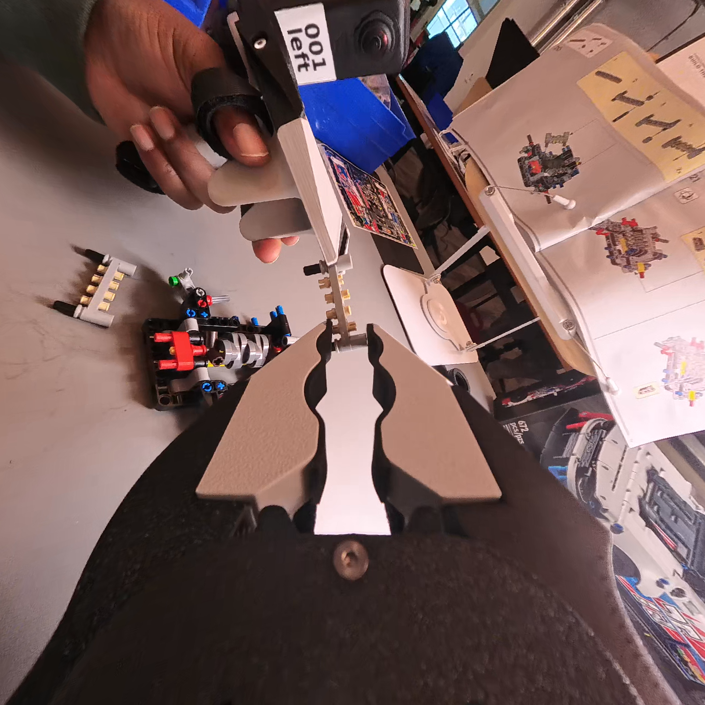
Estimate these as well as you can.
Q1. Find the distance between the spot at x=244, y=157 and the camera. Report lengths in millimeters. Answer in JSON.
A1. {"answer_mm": 138}

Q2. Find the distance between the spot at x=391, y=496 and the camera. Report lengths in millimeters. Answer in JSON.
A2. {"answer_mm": 76}

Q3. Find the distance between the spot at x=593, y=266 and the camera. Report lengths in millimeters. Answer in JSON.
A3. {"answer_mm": 328}

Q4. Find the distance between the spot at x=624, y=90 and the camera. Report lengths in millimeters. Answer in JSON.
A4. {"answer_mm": 338}

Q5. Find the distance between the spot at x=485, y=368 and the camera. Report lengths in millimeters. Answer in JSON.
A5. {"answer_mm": 2234}

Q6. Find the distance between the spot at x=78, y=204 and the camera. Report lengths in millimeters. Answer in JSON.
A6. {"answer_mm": 187}

